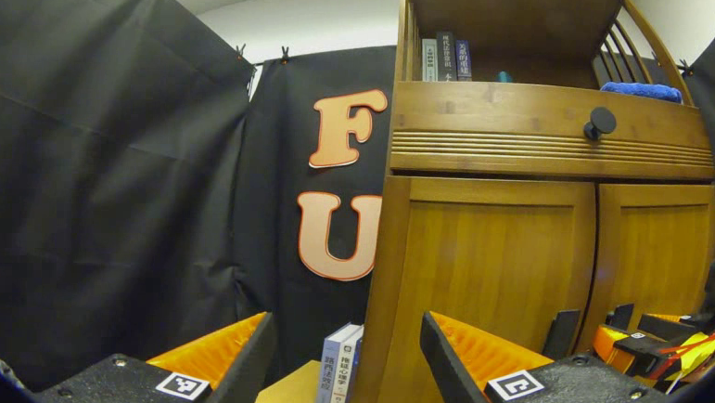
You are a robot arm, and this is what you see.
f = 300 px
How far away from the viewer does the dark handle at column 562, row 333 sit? Looks like 24.6 centimeters.
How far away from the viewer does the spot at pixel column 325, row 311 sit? Looks like 96.8 centimeters.
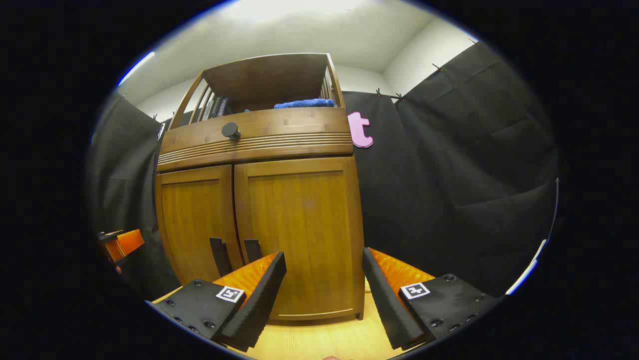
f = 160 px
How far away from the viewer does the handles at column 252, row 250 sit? Looks like 29.7 centimeters.
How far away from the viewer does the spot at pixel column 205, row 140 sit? Looks like 33.0 centimeters.
